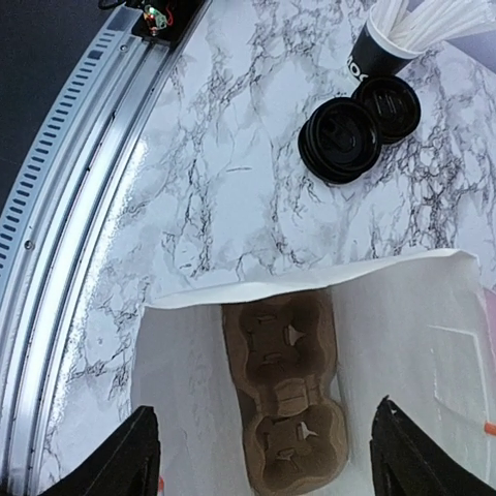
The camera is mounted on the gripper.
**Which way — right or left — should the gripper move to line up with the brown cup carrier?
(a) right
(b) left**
(a) right

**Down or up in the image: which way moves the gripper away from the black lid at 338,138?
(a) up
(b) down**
(b) down

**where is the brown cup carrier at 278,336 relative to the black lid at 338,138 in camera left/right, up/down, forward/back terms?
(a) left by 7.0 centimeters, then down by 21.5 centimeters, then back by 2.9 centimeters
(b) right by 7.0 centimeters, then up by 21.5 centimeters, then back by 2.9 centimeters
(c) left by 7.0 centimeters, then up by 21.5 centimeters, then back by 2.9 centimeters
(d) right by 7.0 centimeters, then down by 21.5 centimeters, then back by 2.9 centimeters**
(a) left by 7.0 centimeters, then down by 21.5 centimeters, then back by 2.9 centimeters

